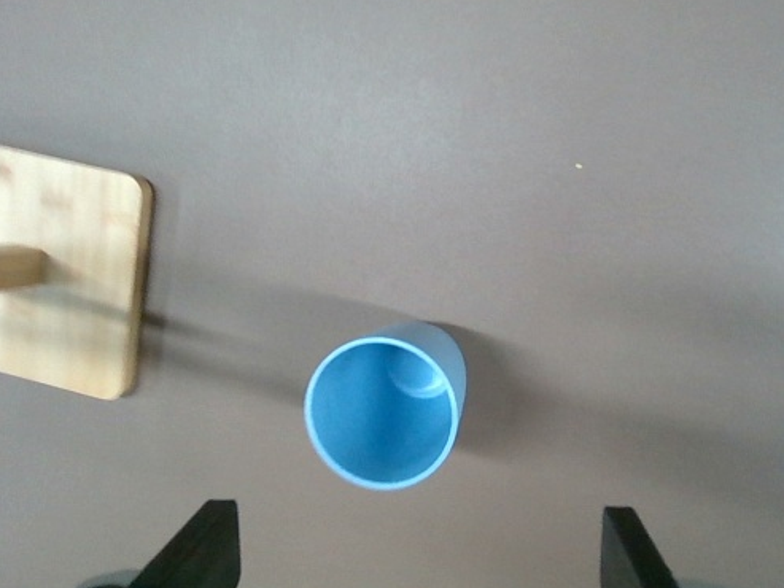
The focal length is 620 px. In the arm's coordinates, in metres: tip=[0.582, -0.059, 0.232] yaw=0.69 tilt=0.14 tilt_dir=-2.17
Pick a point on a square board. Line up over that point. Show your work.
Square board: pixel (45, 291)
Going straight down, the gripper lands at: (494, 355)
Error right in the image: about -0.313 m
Error up in the image: about 0.045 m
Image right, in the arm's axes = (cos(yaw), sin(yaw)) = (cos(0.69), sin(0.69)) = (0.771, 0.637)
Image up, in the arm's axes = (-sin(yaw), cos(yaw)) = (-0.637, 0.771)
Move = error right * image right + error up * image up = -0.313 * (0.771, 0.637) + 0.045 * (-0.637, 0.771) = (-0.270, -0.165) m
New position = tip + move = (0.582, -0.059) + (-0.270, -0.165) = (0.312, -0.224) m
Distance to move = sqrt((-0.270)^2 + (-0.165)^2) = 0.316 m
Lined up already (within 0.02 m)? 0.316 >= 0.02, so no
